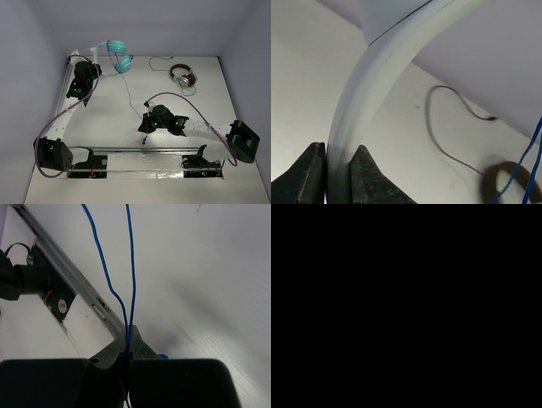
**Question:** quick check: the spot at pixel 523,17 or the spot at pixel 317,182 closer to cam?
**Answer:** spot at pixel 317,182

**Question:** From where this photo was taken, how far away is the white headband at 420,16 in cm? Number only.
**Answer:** 11.5

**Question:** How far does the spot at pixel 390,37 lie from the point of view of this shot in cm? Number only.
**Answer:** 11.7

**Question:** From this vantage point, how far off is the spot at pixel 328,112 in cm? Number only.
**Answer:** 49.1

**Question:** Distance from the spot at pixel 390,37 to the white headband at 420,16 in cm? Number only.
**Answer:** 1.1

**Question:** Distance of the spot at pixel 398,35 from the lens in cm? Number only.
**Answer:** 11.6

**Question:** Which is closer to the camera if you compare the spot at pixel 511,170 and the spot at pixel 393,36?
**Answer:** spot at pixel 393,36

